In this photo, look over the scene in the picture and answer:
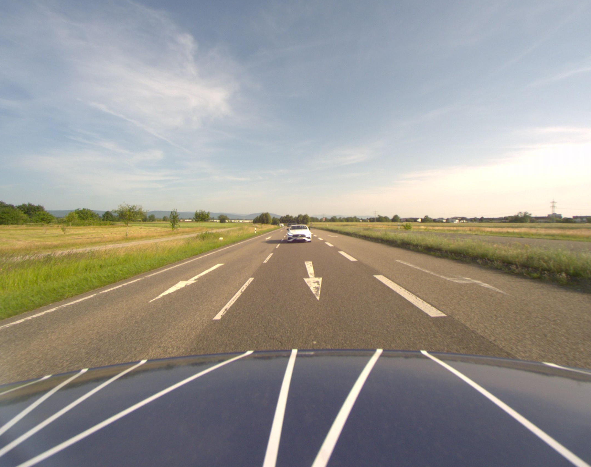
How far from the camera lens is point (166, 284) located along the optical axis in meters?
7.58

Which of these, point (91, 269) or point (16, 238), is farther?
point (16, 238)

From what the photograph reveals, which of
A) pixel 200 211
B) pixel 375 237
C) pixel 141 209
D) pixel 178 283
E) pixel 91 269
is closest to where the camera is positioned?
pixel 178 283

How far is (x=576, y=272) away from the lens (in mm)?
5819

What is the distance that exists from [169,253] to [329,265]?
422 inches

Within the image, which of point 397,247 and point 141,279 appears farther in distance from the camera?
point 397,247

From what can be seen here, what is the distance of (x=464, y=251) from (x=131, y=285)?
11530mm

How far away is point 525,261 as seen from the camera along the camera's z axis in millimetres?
7102

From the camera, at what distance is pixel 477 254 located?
29.5 feet

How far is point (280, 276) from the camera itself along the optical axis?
315 inches

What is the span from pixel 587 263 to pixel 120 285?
502 inches

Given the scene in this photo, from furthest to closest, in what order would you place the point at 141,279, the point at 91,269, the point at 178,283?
the point at 91,269 → the point at 141,279 → the point at 178,283

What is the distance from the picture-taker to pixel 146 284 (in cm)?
774

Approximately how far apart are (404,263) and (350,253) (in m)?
3.36

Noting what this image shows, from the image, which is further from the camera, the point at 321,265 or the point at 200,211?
the point at 200,211

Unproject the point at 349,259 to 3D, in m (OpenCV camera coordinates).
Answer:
(2.32, 1.11, 10.92)

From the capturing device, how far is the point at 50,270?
25.2ft

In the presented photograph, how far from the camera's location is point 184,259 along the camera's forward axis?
12291mm

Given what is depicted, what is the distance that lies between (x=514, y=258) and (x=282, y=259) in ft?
26.8

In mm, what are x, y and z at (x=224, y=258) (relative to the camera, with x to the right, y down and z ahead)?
(-3553, 1247, 12681)

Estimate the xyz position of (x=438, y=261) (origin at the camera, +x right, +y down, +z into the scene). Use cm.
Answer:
(544, 107, 964)

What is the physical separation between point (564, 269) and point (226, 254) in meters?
13.5

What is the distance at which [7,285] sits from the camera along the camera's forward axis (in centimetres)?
645
